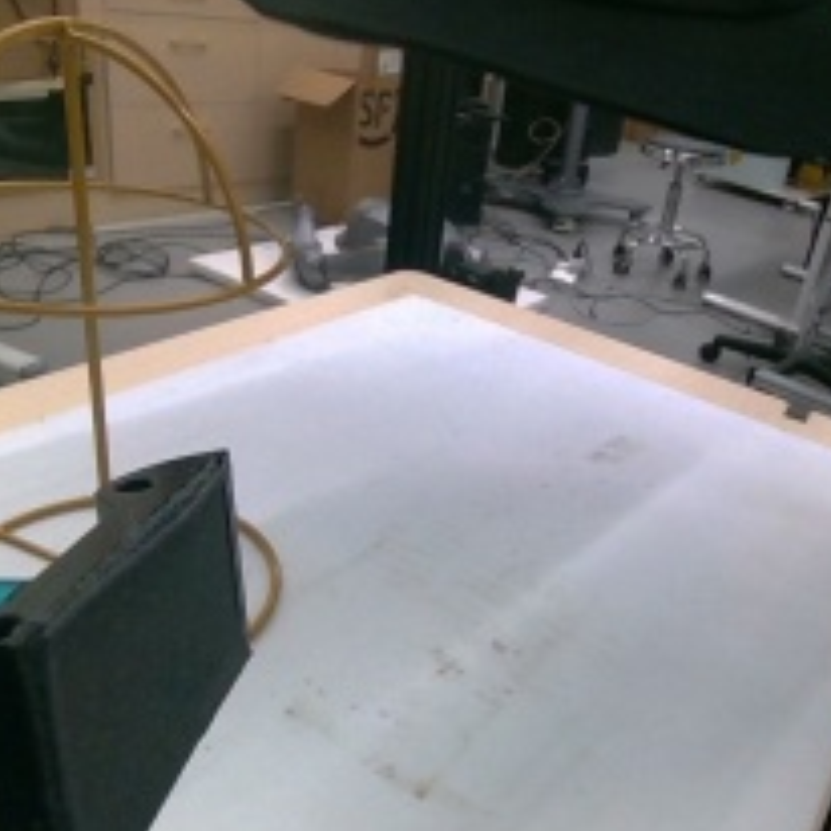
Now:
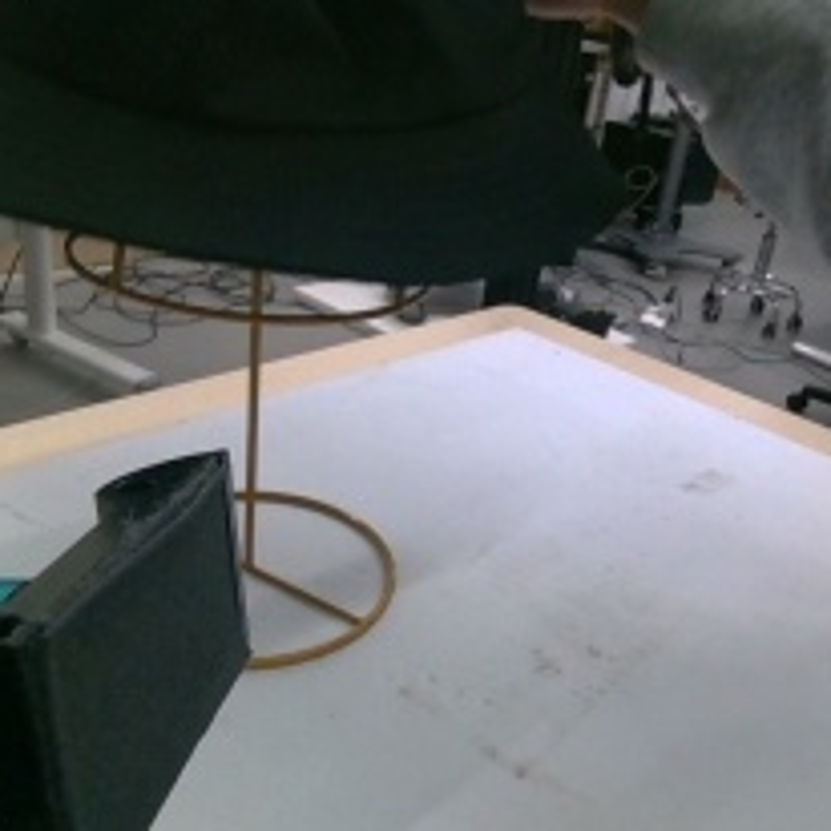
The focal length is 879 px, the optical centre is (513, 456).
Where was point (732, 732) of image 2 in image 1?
[648, 723]
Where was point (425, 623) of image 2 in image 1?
[314, 630]
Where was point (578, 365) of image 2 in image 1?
[479, 331]
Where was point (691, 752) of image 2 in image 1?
[606, 750]
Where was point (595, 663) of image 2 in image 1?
[501, 659]
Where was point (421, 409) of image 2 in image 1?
[310, 389]
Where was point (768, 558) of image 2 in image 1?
[681, 528]
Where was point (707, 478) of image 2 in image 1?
[616, 445]
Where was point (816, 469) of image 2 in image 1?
[727, 429]
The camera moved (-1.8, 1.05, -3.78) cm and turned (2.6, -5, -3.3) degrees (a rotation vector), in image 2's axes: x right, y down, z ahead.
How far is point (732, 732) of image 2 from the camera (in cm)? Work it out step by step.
Same point in image 1: (648, 723)
Lens distortion: small
Without the rotation = (648, 723) rotated by (-2.6, 5, 3.3) degrees = (713, 782)
Shift in y = 782 - 732 = 50 px
Pixels from centre = 782 - 456 = 326 px
Depth = (focal length * move down - pixels from centre * move ahead) / shift = (879 * 1.05 - 326 * (-3.78)) / 50 = (922.95 - (-1232.28)) / 50 = 2155.23 / 50 = 43.1 cm
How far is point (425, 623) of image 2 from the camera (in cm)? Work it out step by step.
Same point in image 1: (314, 630)
Lens distortion: small
Without the rotation = (314, 630) rotated by (-2.6, 5, 3.3) degrees = (381, 659)
Shift in x = 381 - 425 = -44 px
Pixels from centre = 381 - 513 = -132 px
Depth = (focal length * move right - pixels from centre * move ahead) / shift = (879 * (-1.8) - (-132) * (-3.78)) / (-44) = (-1582.2 - 498.96) / (-44) = -2081.16 / (-44) = 47.3 cm
